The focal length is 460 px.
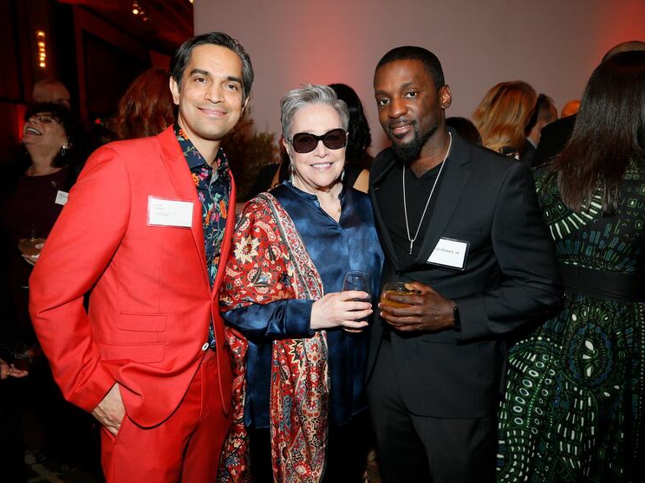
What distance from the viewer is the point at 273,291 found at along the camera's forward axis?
1746 mm

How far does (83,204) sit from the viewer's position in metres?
1.36

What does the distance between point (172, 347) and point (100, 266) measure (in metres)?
0.35

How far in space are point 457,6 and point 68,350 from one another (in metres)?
5.78

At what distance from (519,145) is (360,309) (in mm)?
2785

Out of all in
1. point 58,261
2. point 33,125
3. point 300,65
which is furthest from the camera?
point 300,65

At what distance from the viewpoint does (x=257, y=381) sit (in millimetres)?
1844

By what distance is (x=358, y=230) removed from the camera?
1907mm

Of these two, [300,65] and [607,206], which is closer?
[607,206]

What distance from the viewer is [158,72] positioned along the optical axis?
97.8 inches

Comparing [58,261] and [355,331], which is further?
[355,331]

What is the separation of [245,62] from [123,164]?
2.07 ft

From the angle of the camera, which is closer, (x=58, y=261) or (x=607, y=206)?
(x=58, y=261)

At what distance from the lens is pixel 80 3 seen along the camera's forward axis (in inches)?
351

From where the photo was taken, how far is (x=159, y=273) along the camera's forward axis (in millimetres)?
1472

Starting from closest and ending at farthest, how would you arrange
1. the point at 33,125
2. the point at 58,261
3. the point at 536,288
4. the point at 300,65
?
the point at 58,261, the point at 536,288, the point at 33,125, the point at 300,65

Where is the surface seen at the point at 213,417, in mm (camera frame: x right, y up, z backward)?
(-400, -649, -1700)

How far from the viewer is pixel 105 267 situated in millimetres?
1422

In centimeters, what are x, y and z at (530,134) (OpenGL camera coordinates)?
(222, 115, -503)

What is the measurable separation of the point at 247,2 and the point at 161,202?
16.1ft

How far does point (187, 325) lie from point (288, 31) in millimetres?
4985

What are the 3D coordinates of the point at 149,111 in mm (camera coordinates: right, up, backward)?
(-915, 690, -2439)

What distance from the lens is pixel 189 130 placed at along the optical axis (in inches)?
64.8
